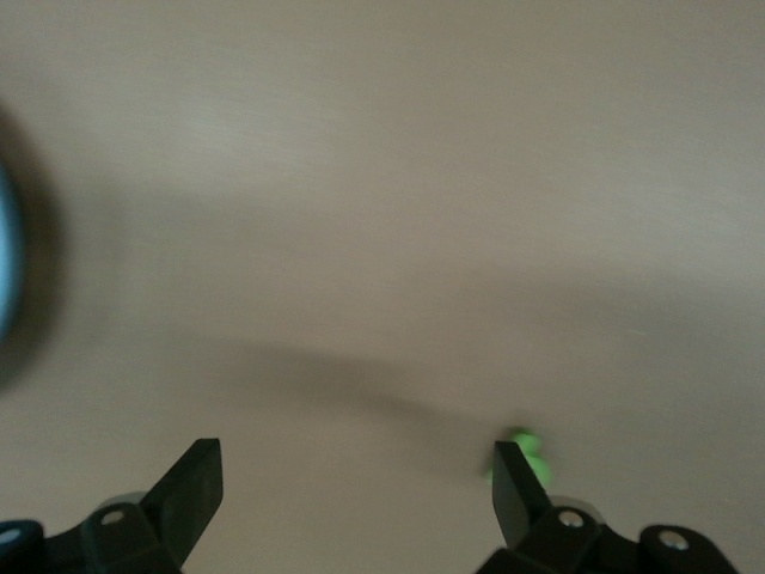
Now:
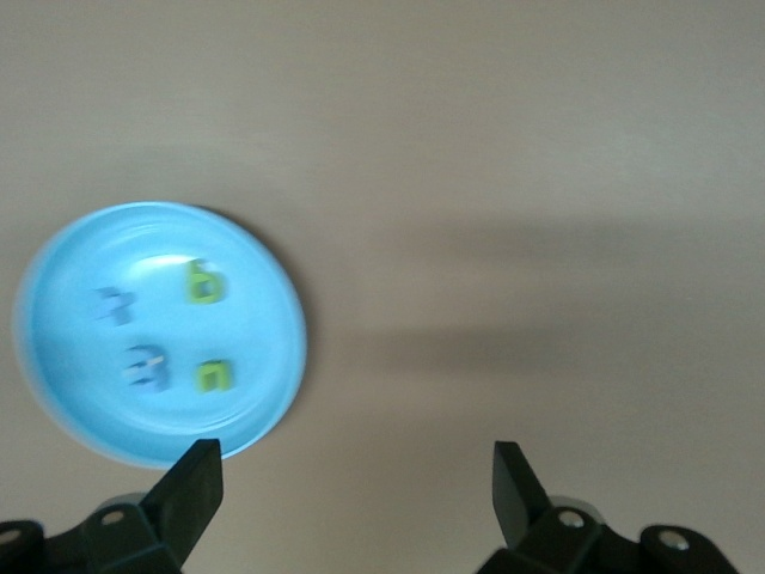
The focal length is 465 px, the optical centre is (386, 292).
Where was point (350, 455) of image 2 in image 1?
[91, 458]
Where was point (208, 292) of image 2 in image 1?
out of view
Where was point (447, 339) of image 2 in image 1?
[240, 316]
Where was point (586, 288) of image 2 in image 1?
[466, 280]
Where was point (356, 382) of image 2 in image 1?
[107, 353]
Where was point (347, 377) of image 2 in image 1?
[95, 343]
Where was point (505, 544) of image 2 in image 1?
on the gripper
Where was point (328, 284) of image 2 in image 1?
[80, 200]
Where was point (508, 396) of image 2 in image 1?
[324, 425]
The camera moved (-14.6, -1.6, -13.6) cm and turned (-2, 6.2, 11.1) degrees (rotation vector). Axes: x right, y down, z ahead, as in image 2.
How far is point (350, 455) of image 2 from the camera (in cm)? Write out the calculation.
In image 1: (91, 458)
Lens distortion: small
With the camera's turn undone = (91, 458) rotated by (2, -6.2, -11.1) degrees = (60, 513)
Parallax in x = 60 − 350 = -290 px
Pixels from centre = 60 − 386 = -326 px
Depth = (focal length × move right − pixels from centre × move ahead) ÷ parallax = (465 × (-14.6) − (-326) × (-13.6)) ÷ (-290) = (-6789 − 4433.6) ÷ (-290) = -11222.6 ÷ (-290) = 38.7 cm
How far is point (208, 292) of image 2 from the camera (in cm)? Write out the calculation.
In image 1: out of view, so can't triangulate
Depth by eye ≈ 34.5 cm
